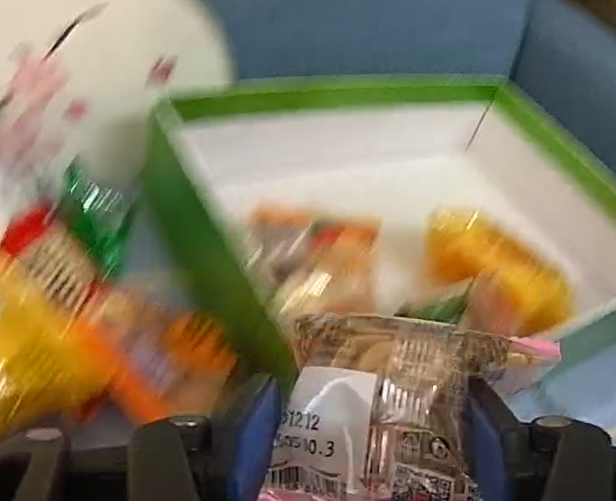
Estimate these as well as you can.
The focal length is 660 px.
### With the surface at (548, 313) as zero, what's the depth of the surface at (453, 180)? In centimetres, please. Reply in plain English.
By about 14.3 cm.

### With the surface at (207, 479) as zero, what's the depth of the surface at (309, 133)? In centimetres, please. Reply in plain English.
By about 31.8 cm.

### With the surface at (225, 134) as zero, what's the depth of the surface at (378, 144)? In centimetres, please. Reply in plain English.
By about 7.4 cm.

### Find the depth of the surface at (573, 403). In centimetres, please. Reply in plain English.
Depth: 34.3 cm.

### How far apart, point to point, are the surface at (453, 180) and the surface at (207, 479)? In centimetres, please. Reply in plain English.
About 41.3 cm, straight-line.

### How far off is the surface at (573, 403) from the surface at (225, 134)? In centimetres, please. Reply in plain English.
It's about 25.7 cm.

